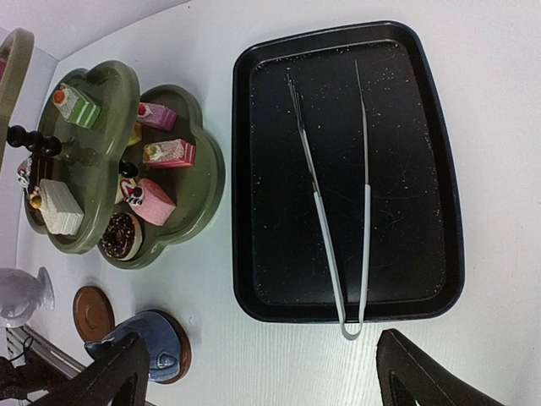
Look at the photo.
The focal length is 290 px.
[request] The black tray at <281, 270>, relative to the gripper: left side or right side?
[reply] Right.
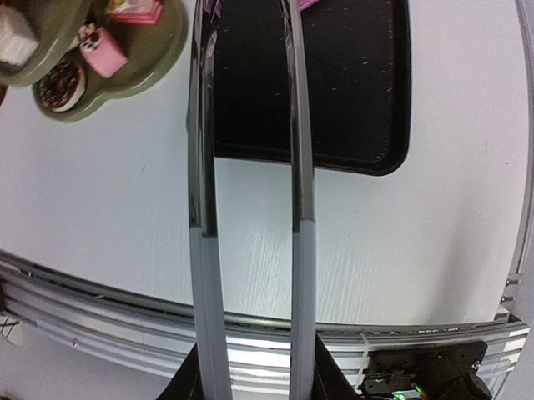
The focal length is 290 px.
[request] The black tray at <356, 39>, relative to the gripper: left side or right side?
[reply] Right.
